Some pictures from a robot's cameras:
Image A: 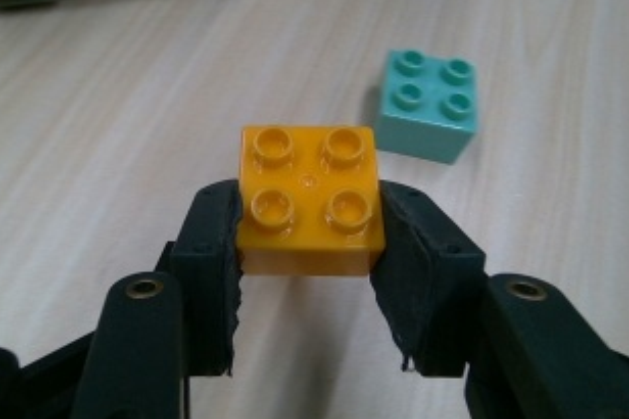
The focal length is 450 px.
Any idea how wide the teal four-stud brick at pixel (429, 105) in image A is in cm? 3.2
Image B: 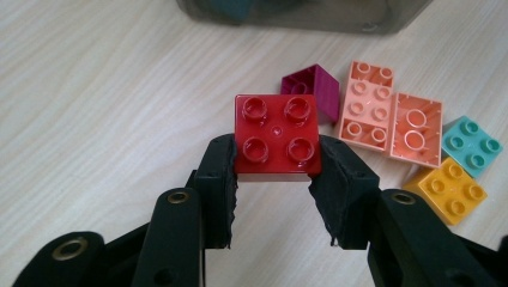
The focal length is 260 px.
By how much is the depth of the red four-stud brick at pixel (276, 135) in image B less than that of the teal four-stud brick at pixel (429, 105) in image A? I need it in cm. 4.8
